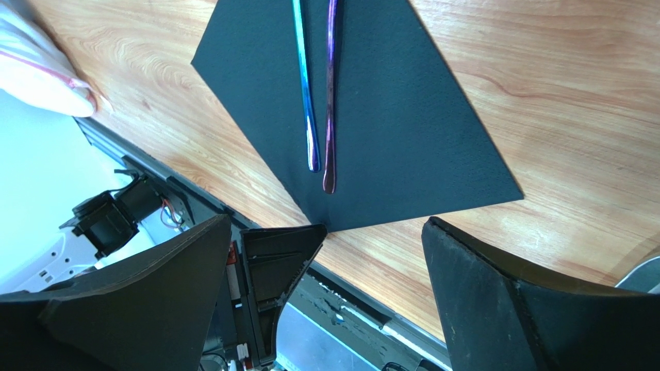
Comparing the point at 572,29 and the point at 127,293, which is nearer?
the point at 127,293

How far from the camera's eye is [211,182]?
44.0cm

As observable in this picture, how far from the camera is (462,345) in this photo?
0.10 m

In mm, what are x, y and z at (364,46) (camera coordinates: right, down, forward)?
(21, -75, 180)

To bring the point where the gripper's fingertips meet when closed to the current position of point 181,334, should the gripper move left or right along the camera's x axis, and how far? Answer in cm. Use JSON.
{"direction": "left", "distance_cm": 4.3}

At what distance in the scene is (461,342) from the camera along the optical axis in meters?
0.11

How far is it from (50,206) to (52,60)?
0.41 m

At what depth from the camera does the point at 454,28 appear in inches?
5.80

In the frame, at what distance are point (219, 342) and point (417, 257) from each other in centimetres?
16.0

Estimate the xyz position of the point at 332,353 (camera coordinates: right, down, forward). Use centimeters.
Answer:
(1.1, 26.6, 52.0)

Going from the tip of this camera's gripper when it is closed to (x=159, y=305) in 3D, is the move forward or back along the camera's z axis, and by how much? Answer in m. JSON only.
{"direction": "back", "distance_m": 0.062}

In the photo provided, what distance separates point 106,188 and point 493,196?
90.6 cm

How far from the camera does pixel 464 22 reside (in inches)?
5.64

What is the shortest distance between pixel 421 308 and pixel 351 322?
0.440 ft

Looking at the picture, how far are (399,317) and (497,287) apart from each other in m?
0.28

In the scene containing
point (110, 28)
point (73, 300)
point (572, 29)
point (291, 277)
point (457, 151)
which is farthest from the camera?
point (110, 28)

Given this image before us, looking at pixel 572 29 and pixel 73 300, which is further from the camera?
pixel 572 29

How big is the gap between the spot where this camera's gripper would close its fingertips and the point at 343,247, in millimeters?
179

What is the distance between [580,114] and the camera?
0.447 feet

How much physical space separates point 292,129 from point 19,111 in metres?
0.73

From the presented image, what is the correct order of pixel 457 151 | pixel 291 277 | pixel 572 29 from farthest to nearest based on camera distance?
pixel 291 277
pixel 457 151
pixel 572 29

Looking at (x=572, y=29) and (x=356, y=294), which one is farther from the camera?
(x=356, y=294)

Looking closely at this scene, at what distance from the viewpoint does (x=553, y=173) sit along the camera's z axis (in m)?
0.16

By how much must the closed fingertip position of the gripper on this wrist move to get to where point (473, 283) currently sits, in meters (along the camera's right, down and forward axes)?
(0.043, 0.011, -0.054)

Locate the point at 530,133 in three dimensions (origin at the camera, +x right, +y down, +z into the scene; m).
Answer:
(0.095, -0.024, 0.153)

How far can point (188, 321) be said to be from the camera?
0.10 metres

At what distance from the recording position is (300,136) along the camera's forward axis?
0.26 meters
